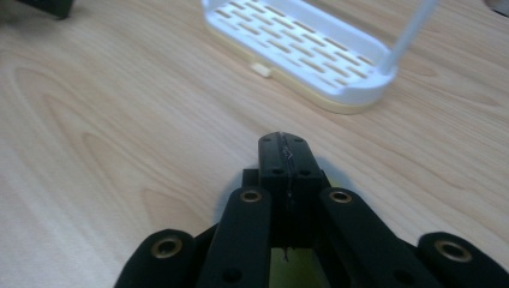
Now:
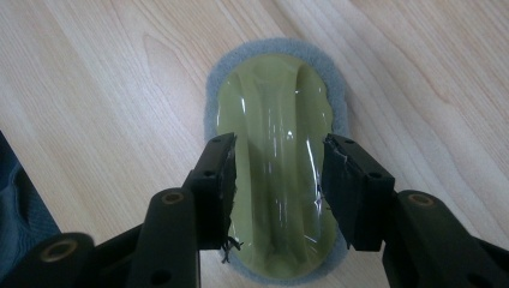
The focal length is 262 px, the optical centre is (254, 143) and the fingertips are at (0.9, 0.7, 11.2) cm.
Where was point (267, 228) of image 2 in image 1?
out of view
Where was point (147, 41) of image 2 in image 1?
[147, 196]
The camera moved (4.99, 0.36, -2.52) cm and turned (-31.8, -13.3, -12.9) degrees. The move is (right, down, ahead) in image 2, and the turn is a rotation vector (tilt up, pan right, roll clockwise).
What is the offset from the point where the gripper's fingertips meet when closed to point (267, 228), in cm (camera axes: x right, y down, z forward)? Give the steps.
In image 1: out of view, so can't triangulate
Depth ≈ 12.3 cm
Right of the camera = (x - centre x) × depth / focal length = (267 - 254) × 12.3 / 262 = 0.6 cm
Down from the camera = (y - centre y) × depth / focal length = (228 - 143) × 12.3 / 262 = 4.0 cm
Offset = (right, down, depth) - fingertips = (0.6, 4.0, 12.3) - (0.9, 0.7, 11.2) = (-0.3, 3.3, 1.1) cm
Between the fingers? no
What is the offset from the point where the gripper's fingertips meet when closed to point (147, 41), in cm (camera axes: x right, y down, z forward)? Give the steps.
In image 1: (147, 196)
Lens distortion: small
Corrected for the turn = (147, 196) rotated by (31.8, 13.3, 12.9) degrees = (217, 29)
Disparity in x = 217 - 147 = 70 px
Pixels from centre = 217 - 254 = -37 px
Depth = (focal length × move right - pixels from centre × move ahead) / disparity = (262 × 4.99 - (-37) × (-2.52)) / 70 = (1307.38 - 93.24) / 70 = 1214.14 / 70 = 17.3 cm
Right of the camera ≈ -7.2 cm
Down from the camera ≈ -6.9 cm
Offset = (right, down, depth) - fingertips = (-7.2, -6.9, 17.3) - (0.9, 0.7, 11.2) = (-8.1, -7.6, 6.1) cm
Between the fingers? no
